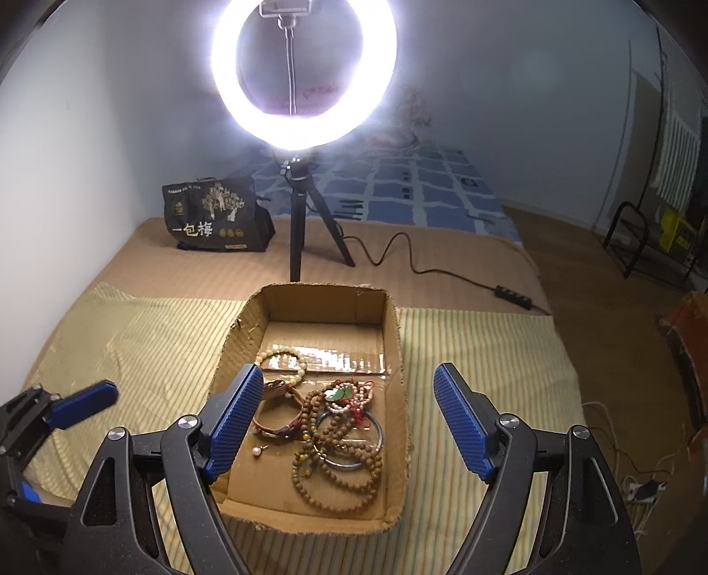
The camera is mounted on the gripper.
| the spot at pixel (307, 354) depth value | 0.32 m. |
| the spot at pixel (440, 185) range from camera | 0.79 m. |
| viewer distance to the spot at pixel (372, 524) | 0.17 m. |
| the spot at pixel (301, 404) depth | 0.27 m. |
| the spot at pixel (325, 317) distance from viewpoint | 0.35 m. |
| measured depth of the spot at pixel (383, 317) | 0.33 m. |
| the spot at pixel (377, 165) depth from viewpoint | 0.92 m. |
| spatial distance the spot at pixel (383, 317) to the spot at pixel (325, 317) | 0.07 m. |
